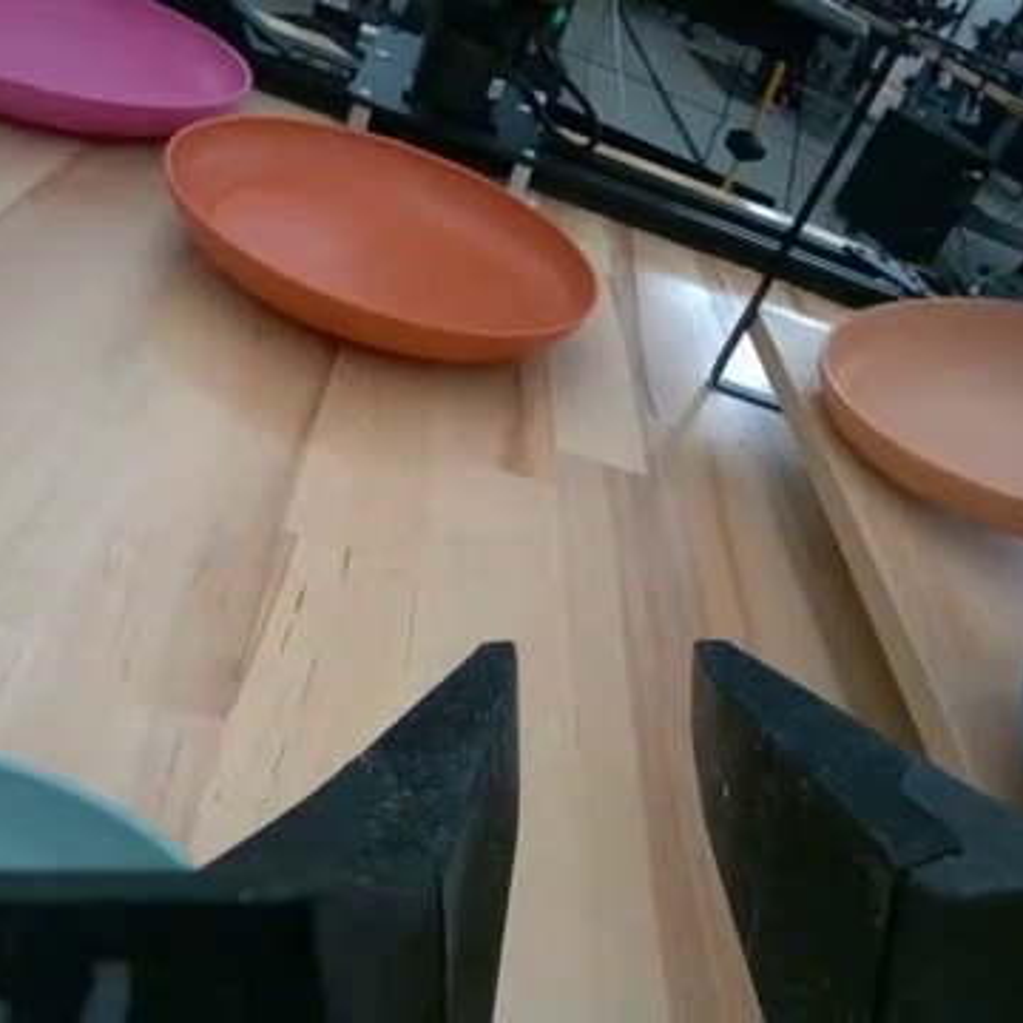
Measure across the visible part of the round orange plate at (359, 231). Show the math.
Real span ~ 18.7 cm
Opposite edges: (169, 173), (586, 312)
Span in the image = sqrt((586 - 169)**2 + (312 - 173)**2) = 440 px
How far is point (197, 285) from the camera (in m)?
0.361
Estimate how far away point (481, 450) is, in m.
0.346
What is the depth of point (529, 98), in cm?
60.9
